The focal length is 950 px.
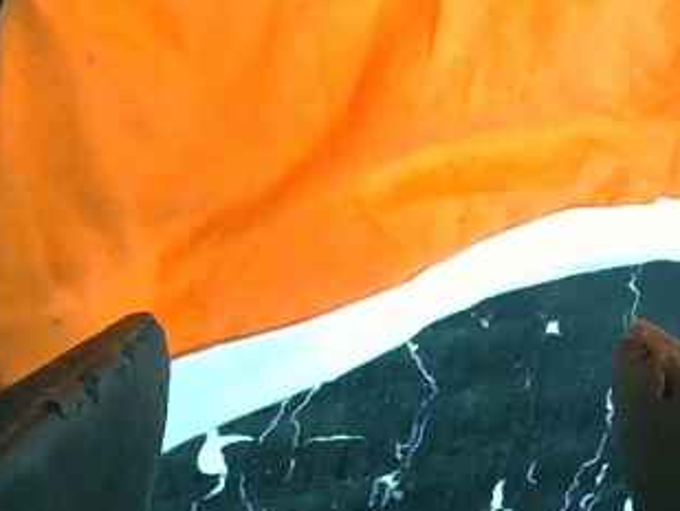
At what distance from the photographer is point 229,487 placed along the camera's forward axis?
233 mm

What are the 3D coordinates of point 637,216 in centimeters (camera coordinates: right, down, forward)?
(7.7, -1.0, 24.1)

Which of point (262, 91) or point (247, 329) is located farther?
point (247, 329)

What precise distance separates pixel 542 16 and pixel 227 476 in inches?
5.06

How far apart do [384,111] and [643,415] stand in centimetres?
8.4

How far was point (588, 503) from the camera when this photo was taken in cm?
31.2

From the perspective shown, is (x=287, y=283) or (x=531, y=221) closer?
(x=287, y=283)

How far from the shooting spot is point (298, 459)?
0.786 ft

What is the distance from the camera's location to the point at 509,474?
0.934 feet

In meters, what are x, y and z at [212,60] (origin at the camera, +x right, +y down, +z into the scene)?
(-0.022, -0.034, 0.166)

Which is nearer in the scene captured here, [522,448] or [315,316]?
[315,316]

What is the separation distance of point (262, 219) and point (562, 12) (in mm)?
75

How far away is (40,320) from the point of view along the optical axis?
0.169 metres

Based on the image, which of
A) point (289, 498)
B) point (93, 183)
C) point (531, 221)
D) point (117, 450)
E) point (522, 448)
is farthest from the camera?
point (522, 448)

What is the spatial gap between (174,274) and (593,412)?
15.9 centimetres

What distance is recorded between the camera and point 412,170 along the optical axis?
7.70 inches

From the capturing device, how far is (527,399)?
0.272 meters

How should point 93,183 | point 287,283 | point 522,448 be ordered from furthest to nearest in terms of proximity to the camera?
point 522,448 > point 287,283 > point 93,183

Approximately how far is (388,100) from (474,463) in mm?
129

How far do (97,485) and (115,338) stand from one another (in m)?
0.022

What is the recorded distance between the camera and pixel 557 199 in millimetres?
220

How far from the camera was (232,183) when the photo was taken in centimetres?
17.9

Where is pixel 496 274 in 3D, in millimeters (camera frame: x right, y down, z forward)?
(38, 4, 227)
